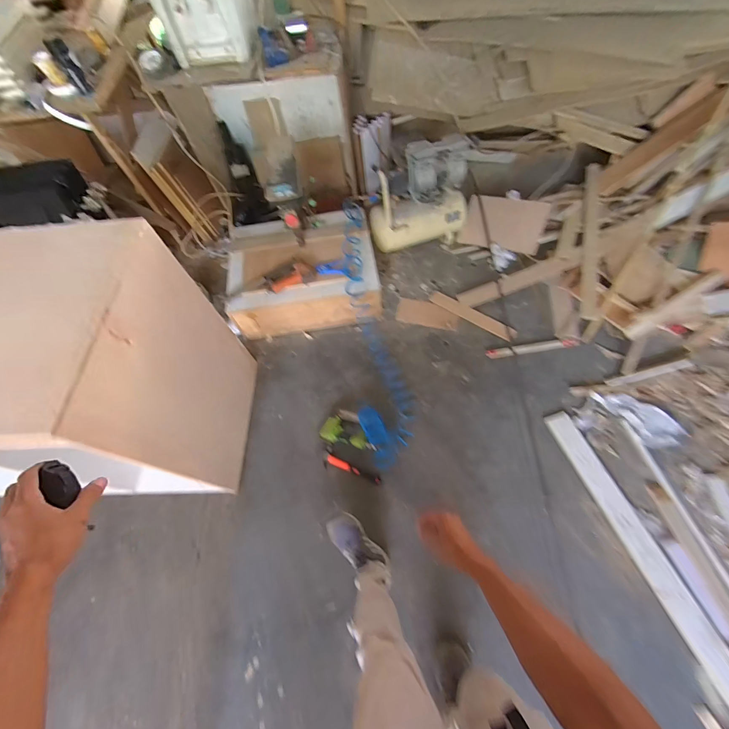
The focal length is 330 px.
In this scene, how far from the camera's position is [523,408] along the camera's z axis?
1.405 meters

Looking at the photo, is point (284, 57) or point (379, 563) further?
point (284, 57)

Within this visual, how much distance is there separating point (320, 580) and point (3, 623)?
40.75 inches

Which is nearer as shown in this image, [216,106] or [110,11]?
[110,11]

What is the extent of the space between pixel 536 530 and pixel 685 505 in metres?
0.508

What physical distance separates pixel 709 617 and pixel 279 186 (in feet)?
6.532

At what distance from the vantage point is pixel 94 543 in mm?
1214

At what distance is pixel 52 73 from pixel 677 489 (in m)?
2.603

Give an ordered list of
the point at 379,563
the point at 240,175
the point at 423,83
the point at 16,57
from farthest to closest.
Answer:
1. the point at 240,175
2. the point at 423,83
3. the point at 16,57
4. the point at 379,563

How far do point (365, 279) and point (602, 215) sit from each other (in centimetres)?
123.5

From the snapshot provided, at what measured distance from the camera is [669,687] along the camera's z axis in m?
0.954

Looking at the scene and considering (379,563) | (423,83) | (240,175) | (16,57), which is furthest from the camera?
(240,175)

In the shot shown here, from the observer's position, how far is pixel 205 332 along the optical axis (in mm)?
1193

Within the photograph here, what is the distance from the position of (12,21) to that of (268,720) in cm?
250.4

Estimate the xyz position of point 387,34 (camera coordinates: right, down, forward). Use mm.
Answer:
(103, -1484, 1496)

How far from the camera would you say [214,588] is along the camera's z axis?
3.891 ft

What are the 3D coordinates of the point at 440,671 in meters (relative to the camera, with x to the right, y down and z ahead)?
(0.232, 0.933, 1.009)

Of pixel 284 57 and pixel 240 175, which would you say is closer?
pixel 284 57

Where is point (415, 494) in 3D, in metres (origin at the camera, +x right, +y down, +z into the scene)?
(0.193, 0.497, 1.268)

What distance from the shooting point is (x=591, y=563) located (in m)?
1.121

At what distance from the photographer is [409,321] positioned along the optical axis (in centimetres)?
162.3

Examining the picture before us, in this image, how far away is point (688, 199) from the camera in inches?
58.68

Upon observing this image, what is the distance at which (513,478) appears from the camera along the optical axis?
4.134ft
